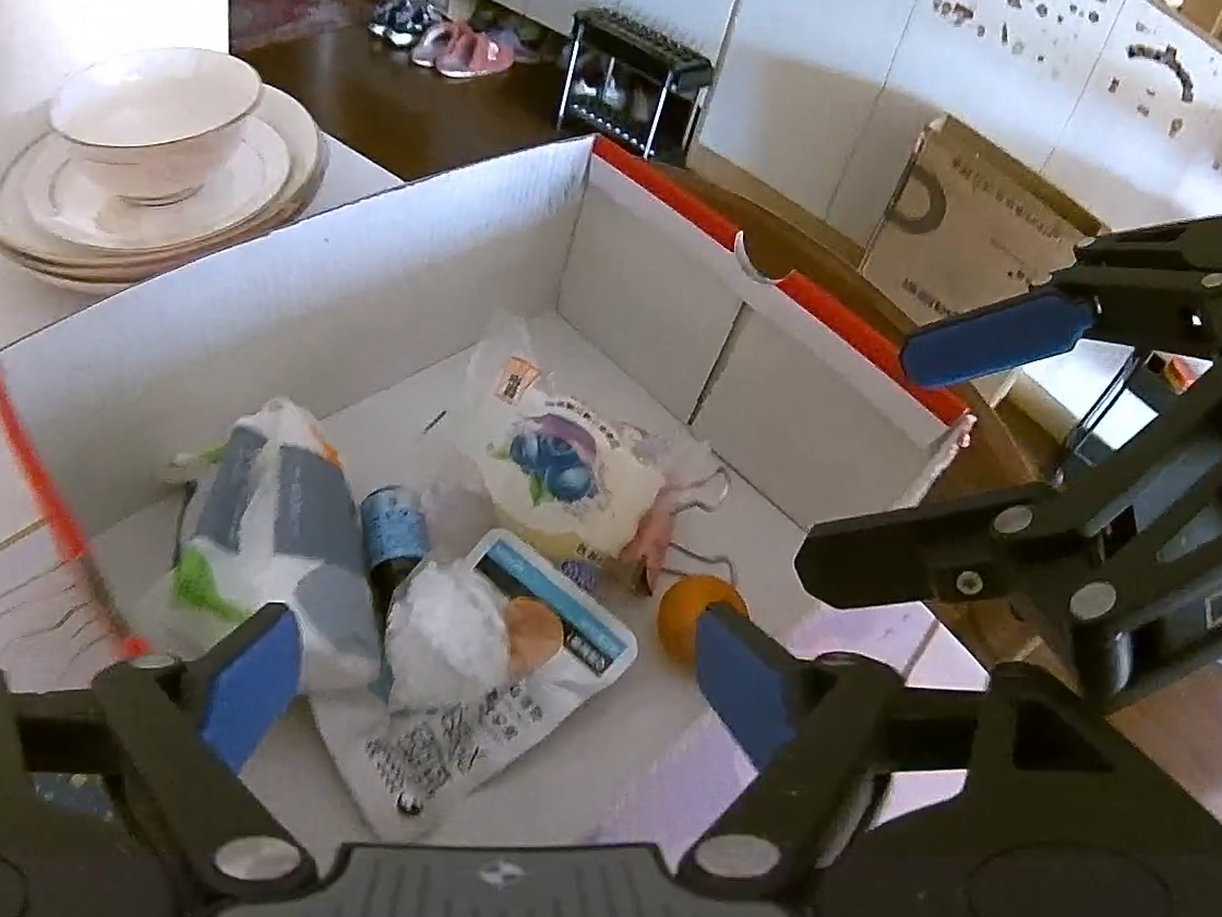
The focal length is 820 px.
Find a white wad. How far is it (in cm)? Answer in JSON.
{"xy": [444, 620], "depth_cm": 25.2}
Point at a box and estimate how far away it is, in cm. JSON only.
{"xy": [290, 261], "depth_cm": 28.6}
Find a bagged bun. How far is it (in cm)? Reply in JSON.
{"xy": [561, 472], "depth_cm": 28.9}
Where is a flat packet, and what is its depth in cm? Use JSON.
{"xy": [495, 677], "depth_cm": 25.5}
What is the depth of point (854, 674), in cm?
9.1
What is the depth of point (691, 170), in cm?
202.4
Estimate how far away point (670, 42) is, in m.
1.895
